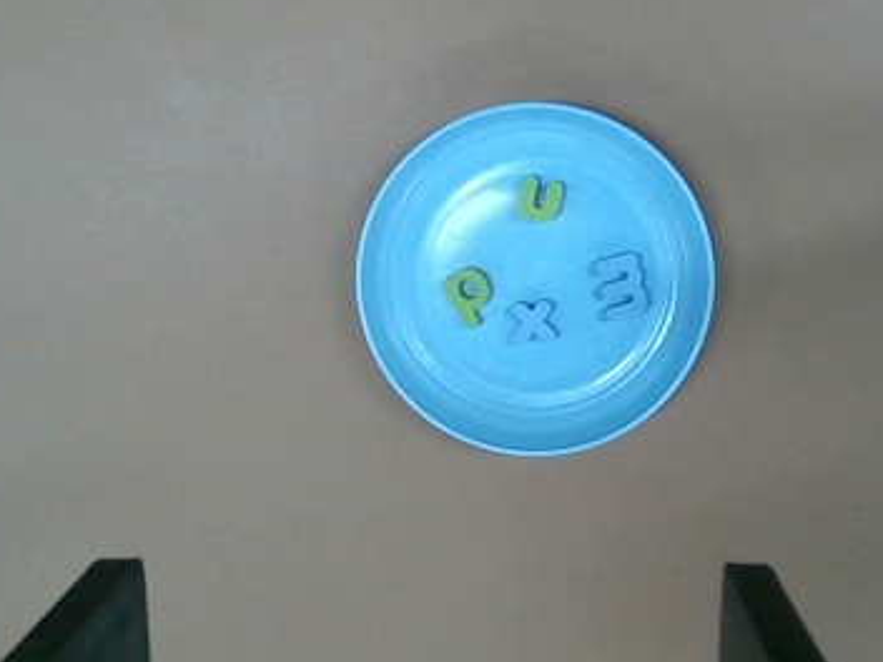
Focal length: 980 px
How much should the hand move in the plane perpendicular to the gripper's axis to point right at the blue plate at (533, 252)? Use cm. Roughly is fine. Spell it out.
Right by three centimetres; up by three centimetres
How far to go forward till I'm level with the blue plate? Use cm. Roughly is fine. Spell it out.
Forty centimetres
